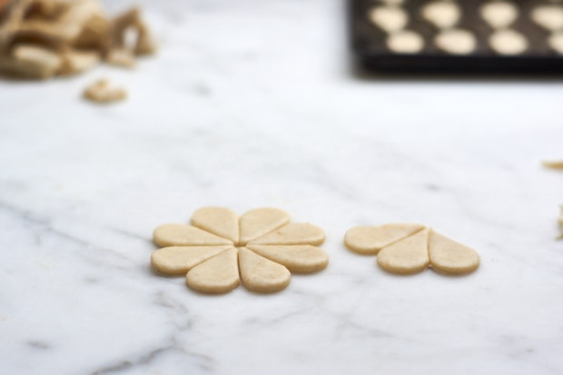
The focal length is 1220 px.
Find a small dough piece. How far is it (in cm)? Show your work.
Position in the image: (294, 257)
Edge pixels: (248, 247), (328, 262)
Span in pixels = √((328 - 248)² + (262 - 247)²) = 81 px
True span ≈ 4.0 cm
Depth = focal length × true span / span in pixels = 1220 × 4.0 / 81 = 60.2 cm
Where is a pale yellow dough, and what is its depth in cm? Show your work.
Position in the image: (377, 236)
Edge pixels: (345, 243), (423, 227)
Span in pixels = √((423 - 345)² + (243 - 227)²) = 80 px
True span ≈ 4.1 cm
Depth = focal length × true span / span in pixels = 1220 × 4.1 / 80 = 62.5 cm
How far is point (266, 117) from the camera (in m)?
0.77
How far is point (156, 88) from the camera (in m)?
0.82
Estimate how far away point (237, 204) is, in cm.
66.5
